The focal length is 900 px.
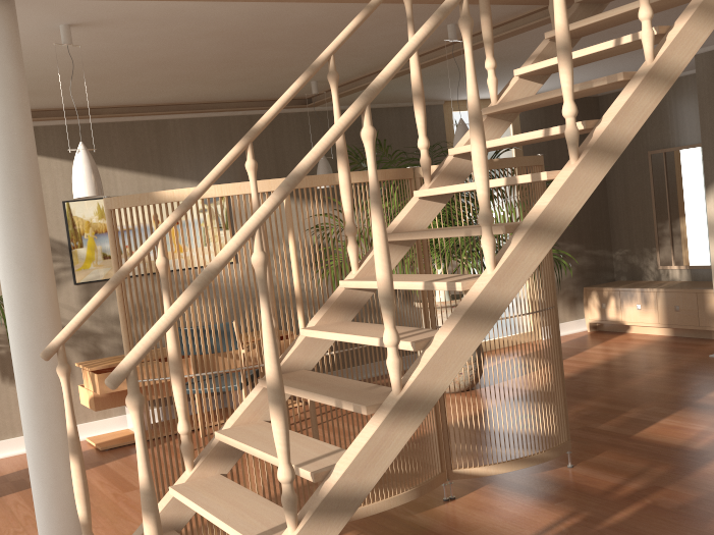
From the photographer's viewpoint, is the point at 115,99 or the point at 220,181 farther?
the point at 220,181

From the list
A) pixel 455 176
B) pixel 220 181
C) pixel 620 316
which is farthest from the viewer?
pixel 620 316

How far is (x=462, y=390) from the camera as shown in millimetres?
6919

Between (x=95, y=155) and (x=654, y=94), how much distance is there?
4.66 metres

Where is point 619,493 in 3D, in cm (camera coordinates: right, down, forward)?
(124, 107, 427)

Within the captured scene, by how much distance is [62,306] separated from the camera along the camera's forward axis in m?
6.74

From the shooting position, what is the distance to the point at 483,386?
7.08 meters

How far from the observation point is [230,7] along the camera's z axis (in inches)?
168

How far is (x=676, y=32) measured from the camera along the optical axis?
11.4 ft

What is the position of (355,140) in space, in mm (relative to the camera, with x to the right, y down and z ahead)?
(-10, -1121, 8008)

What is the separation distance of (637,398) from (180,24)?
3820mm

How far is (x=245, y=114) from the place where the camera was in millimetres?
7481

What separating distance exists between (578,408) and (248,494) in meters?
3.40

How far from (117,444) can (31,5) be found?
351 cm

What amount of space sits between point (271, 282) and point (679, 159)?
612 cm

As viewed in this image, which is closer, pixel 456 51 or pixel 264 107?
pixel 456 51

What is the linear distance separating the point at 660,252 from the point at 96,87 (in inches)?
224

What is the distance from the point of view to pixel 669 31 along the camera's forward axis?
3533 millimetres

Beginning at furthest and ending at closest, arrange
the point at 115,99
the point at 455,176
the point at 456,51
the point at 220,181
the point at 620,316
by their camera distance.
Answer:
the point at 620,316 > the point at 220,181 > the point at 115,99 > the point at 456,51 > the point at 455,176

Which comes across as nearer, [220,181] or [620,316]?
[220,181]

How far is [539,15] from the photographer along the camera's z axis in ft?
17.0

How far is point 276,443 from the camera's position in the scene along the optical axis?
266 cm

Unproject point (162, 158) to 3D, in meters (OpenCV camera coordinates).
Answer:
(-1.54, -0.86, 7.13)
